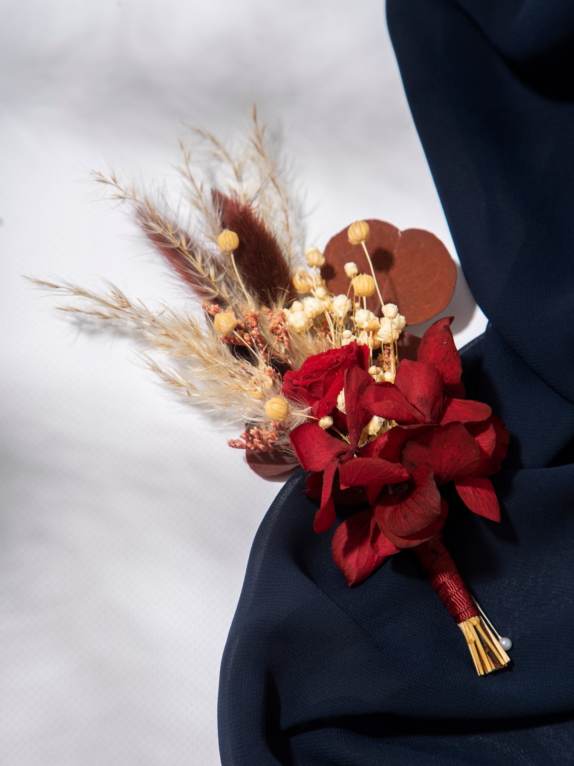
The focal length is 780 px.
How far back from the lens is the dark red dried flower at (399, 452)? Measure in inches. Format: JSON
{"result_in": 7.4}
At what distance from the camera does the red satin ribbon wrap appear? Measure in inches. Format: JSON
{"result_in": 8.0}
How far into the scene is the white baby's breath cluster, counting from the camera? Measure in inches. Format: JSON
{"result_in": 8.3}
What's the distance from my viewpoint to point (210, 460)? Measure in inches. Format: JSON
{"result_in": 9.7}
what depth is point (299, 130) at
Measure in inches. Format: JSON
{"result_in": 10.5}
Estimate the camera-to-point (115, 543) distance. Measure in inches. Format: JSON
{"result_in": 9.5}
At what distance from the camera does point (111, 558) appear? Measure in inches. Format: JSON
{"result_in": 9.4}
